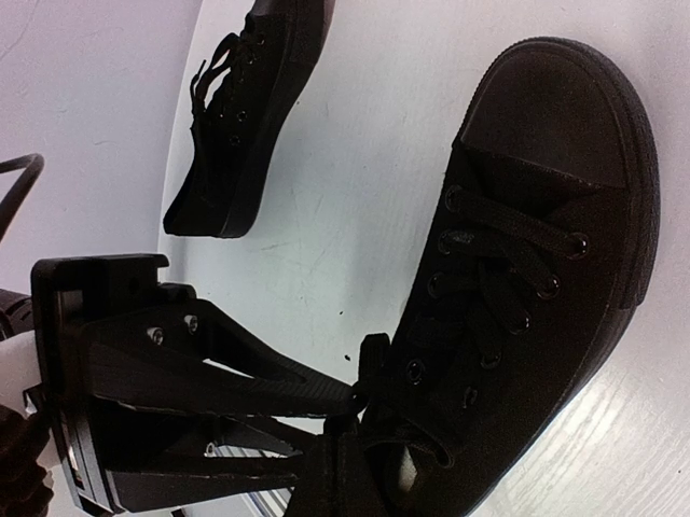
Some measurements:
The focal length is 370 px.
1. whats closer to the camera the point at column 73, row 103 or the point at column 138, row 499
The point at column 138, row 499.
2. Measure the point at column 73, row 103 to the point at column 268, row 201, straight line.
39.5 centimeters.
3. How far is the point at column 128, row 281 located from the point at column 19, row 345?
5.5 centimeters.
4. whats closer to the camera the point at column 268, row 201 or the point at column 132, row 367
The point at column 132, row 367.
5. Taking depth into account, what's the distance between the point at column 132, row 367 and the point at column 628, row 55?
21.3 centimeters.
